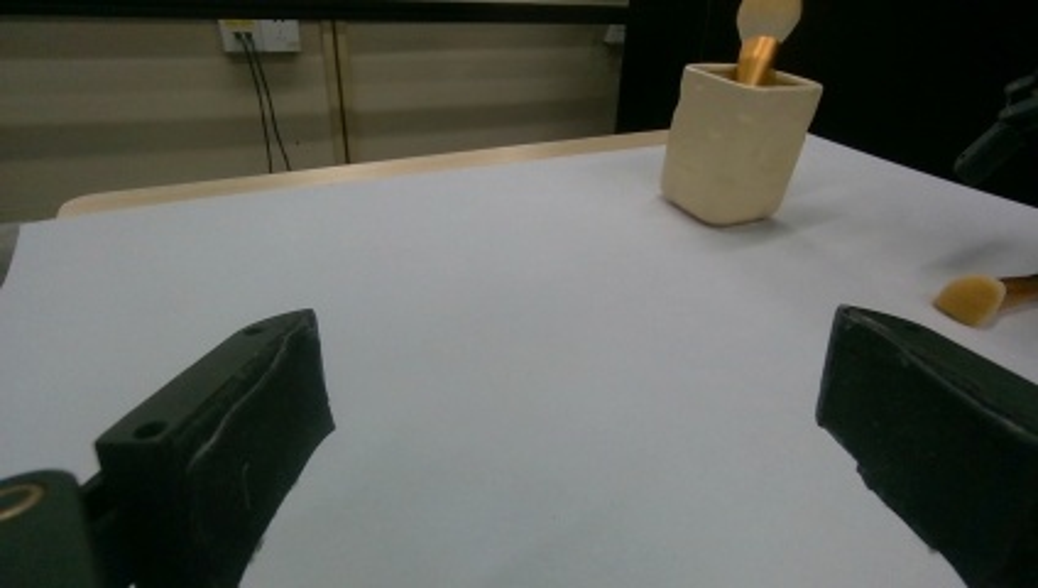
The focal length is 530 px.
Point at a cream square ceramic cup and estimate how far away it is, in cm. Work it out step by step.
Position in the image: (740, 123)
Edge pixels: (719, 223), (751, 87)
Size in pixels = sqrt((751 - 719)^2 + (223 - 87)^2) = 140 px
Real size ≈ 10.1 cm
Depth = focal length * real size / size in pixels = 530 * 10.1 / 140 = 38.2 cm
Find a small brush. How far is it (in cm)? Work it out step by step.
Position in the image: (975, 297)
Edge pixels: (985, 275), (985, 322)
Size in pixels = 322 - 275 = 47 px
Real size ≈ 2.9 cm
Depth = focal length * real size / size in pixels = 530 * 2.9 / 47 = 32.7 cm
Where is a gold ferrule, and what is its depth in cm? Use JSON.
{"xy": [757, 52], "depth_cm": 40.0}
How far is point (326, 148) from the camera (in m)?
1.480
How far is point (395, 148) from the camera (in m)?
1.590
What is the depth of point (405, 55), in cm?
146.2
